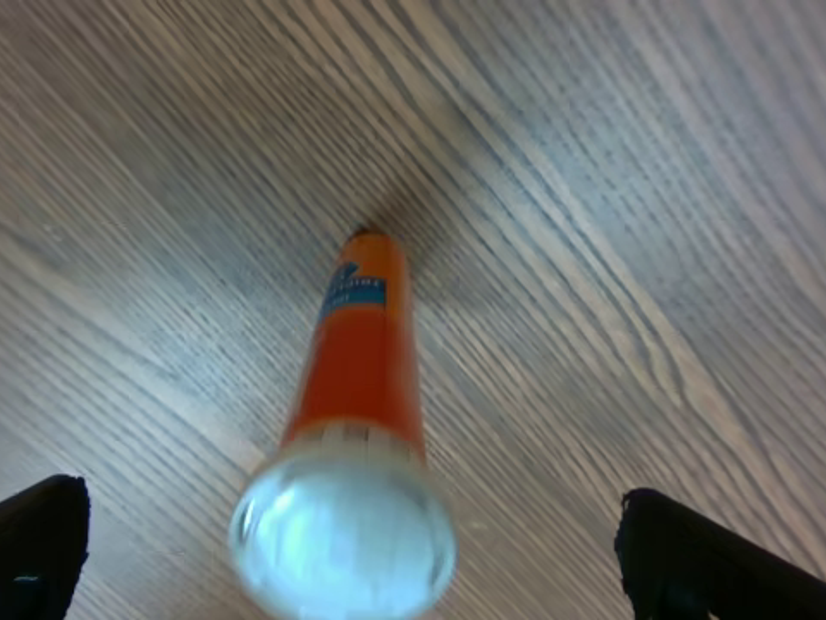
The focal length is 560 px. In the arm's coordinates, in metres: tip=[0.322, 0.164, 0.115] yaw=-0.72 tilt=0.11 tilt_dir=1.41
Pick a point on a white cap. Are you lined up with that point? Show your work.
White cap: at (343, 539)
Going straight down, the gripper lands at: (345, 509)
Offset right in the picture ≈ 0.000 m
Offset up in the picture ≈ 0.006 m, ignoring height (the point only appears below the landing spot because of the viewpoint)
Picture right, in the arm's axes = (cos(yaw), sin(yaw)) = (cos(-0.72), sin(-0.72)) = (0.752, -0.659)
Picture up, in the arm's axes = (-sin(yaw), cos(yaw)) = (0.659, 0.752)
Move = offset right · picture right + offset up · picture up = 0.000 · (0.752, -0.659) + 0.006 · (0.659, 0.752) = (0.004, 0.005) m
New position = tip + move = (0.322, 0.164) + (0.004, 0.005) = (0.326, 0.169) m
Distance to move = √(0.004² + 0.005²) = 0.006 m
Lined up (within 0.02 m)? 0.006 < 0.02, so yes
